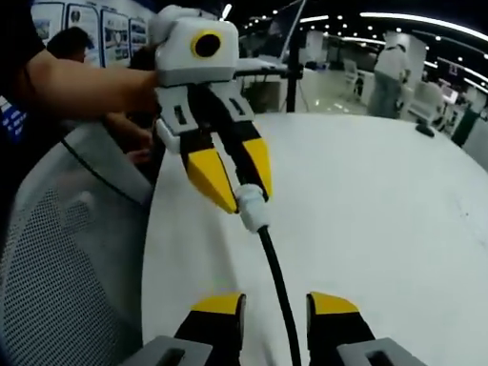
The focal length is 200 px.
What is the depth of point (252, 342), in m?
0.153
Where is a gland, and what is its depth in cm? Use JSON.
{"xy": [251, 208], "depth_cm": 12.8}
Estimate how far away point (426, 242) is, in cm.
24.2
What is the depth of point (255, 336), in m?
0.157
